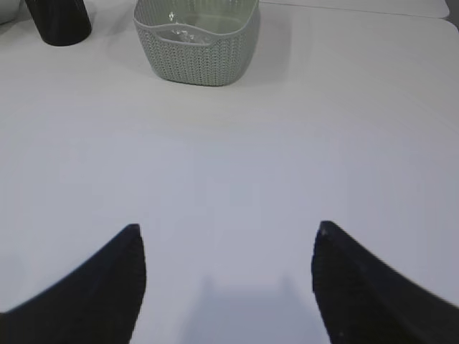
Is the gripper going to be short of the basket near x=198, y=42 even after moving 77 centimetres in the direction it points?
No
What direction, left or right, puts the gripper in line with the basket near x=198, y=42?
Left
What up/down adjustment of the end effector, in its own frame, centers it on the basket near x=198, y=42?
2.2 centimetres up
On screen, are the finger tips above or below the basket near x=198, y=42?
Below
